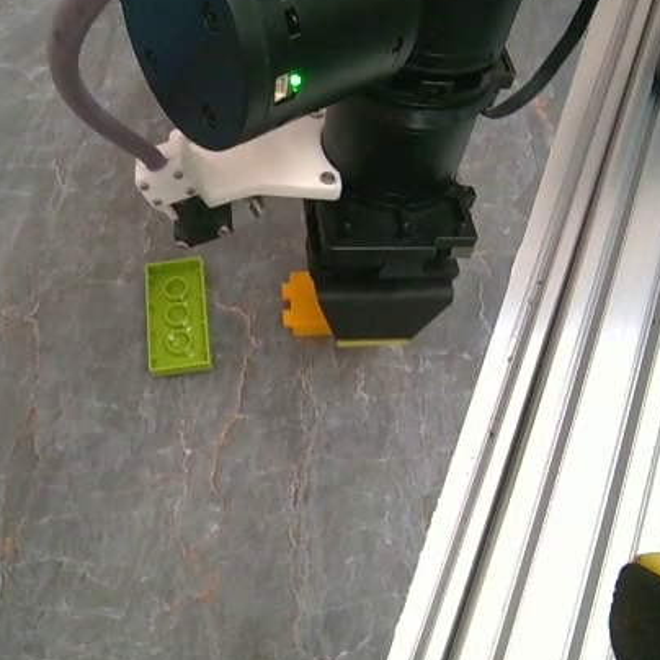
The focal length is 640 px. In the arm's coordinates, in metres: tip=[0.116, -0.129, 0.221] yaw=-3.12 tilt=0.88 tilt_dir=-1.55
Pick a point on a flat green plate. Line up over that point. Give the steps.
Flat green plate: at (178, 316)
Going straight down, the gripper lands at: (312, 617)
Error right in the image ≈ -0.069 m
Error up in the image ≈ 0.150 m
Image right, in the arm's axes = (cos(yaw), sin(yaw)) = (cos(-3.12), sin(-3.12)) = (-1.000, -0.022)
Image up, in the arm's axes = (-sin(yaw), cos(yaw)) = (0.022, -1.000)
Move = error right × image right + error up × image up = -0.069 × (-1.000, -0.022) + 0.150 × (0.022, -1.000) = (0.072, -0.148) m
New position = tip + move = (0.116, -0.129) + (0.072, -0.148) = (0.188, -0.277) m
Distance to move = √(0.072² + (-0.148)²) = 0.165 m
Lined up before the move (within 0.02 m)? 0.165 ≥ 0.02, so no
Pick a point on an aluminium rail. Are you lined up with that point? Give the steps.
Aluminium rail: at (626, 358)
Going straight down, the gripper lands at: (312, 617)
Error right in the image ≈ 0.166 m
Error up in the image ≈ 0.122 m
Image right, in the arm's axes = (cos(yaw), sin(yaw)) = (cos(-3.12), sin(-3.12)) = (-1.000, -0.022)
Image up, in the arm's axes = (-sin(yaw), cos(yaw)) = (0.022, -1.000)
Move = error right × image right + error up × image up = 0.166 × (-1.000, -0.022) + 0.122 × (0.022, -1.000) = (-0.163, -0.126) m
New position = tip + move = (0.116, -0.129) + (-0.163, -0.126) = (-0.047, -0.255) m
Distance to move = √((-0.163)² + (-0.126)²) = 0.206 m
Lined up (within 0.02 m)? 0.206 ≥ 0.02, so no
